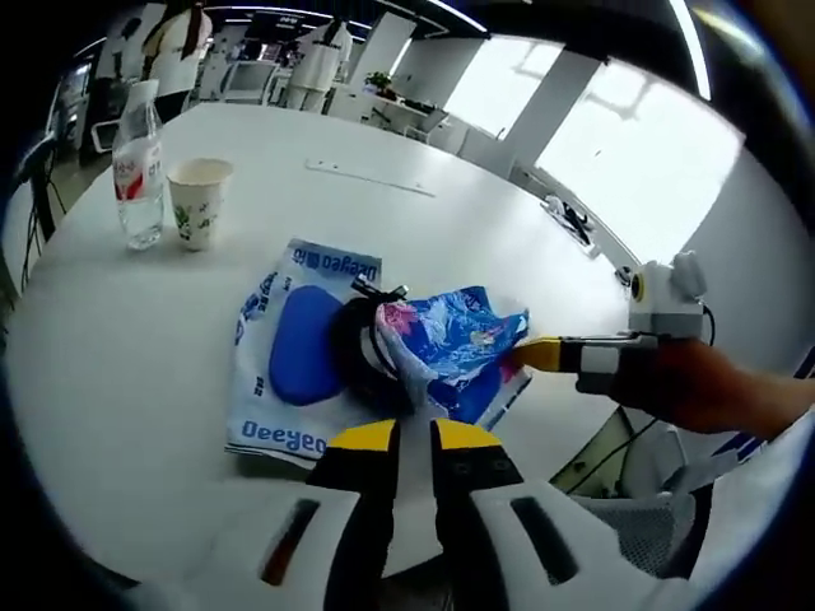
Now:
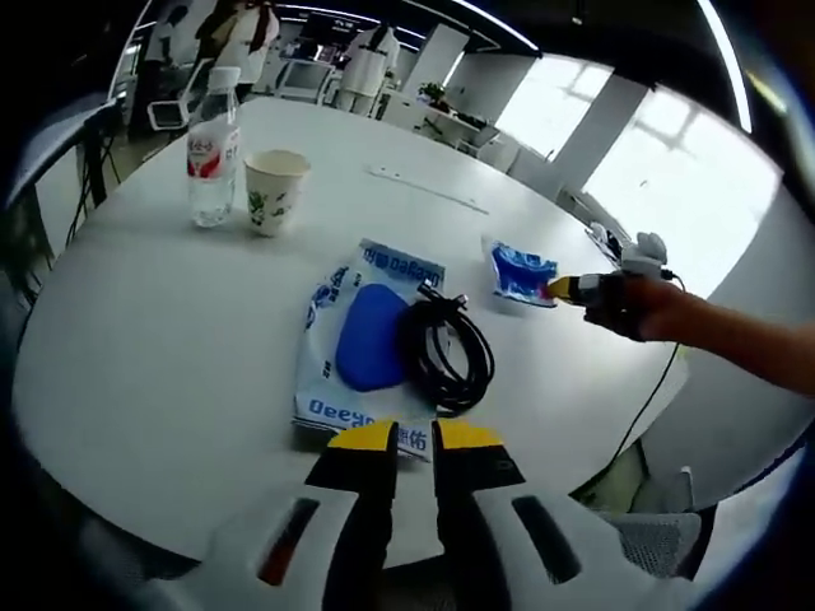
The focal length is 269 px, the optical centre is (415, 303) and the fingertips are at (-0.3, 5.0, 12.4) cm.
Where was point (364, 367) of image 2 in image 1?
[300, 378]
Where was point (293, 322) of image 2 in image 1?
[225, 340]
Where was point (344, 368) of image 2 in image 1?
[278, 382]
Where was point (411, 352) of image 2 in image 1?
[348, 356]
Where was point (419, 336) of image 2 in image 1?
[354, 338]
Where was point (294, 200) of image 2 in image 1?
[219, 209]
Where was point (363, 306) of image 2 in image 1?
[295, 311]
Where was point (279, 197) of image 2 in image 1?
[202, 208]
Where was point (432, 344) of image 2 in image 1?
[369, 345]
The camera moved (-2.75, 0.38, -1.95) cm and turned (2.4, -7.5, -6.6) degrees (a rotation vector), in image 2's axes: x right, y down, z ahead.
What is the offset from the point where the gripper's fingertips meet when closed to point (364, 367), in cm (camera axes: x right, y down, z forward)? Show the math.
Same point in image 1: (300, 378)
Lens distortion: too large to triangulate
Depth ~ 20.5 cm
Right of the camera ~ -4.0 cm
Down from the camera ~ 5.0 cm
Offset = (right, down, depth) - fingertips = (-4.0, 5.0, 20.5) - (-0.3, 5.0, 12.4) = (-3.7, 0.0, 8.1) cm
Would closing now pinch that exact spot? no
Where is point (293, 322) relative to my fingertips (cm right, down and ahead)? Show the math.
Same point in image 1: (225, 340)
Lens distortion: too large to triangulate
Depth ~ 21.2 cm
Right of the camera ~ -10.4 cm
Down from the camera ~ 1.7 cm
Offset = (right, down, depth) - fingertips = (-10.4, 1.7, 21.2) - (-0.3, 5.0, 12.4) = (-10.1, -3.3, 8.8) cm
Would closing now pinch that exact spot? no
